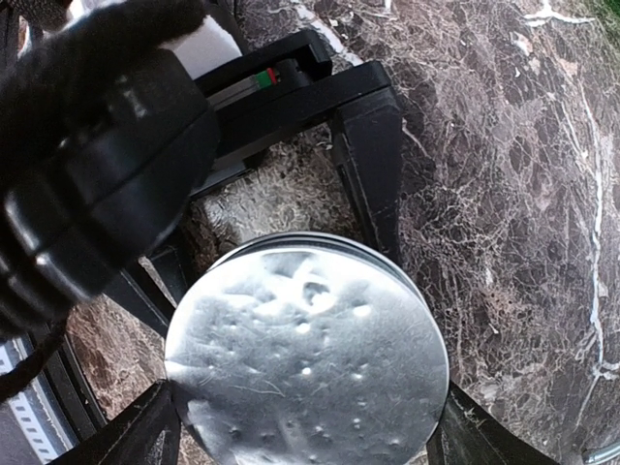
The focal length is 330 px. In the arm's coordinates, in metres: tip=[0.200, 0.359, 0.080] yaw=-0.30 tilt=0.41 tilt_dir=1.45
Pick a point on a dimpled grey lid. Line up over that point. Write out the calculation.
Dimpled grey lid: at (305, 359)
Where the gripper would land: (302, 401)
Gap right in the image ≈ 0.001 m
Gap up in the image ≈ 0.020 m
Image right, in the arm's axes = (cos(yaw), sin(yaw)) = (cos(-0.30), sin(-0.30)) = (0.955, -0.296)
Image up, in the arm's axes = (-sin(yaw), cos(yaw)) = (0.296, 0.955)
Move = gap right × image right + gap up × image up = 0.001 × (0.955, -0.296) + 0.020 × (0.296, 0.955) = (0.007, 0.019) m
New position = tip + move = (0.200, 0.359) + (0.007, 0.019) = (0.207, 0.378) m
Distance to move = √(0.007² + 0.019²) = 0.02025 m
Lined up already (within 0.02 m)? 0.02025 ≥ 0.02, so no
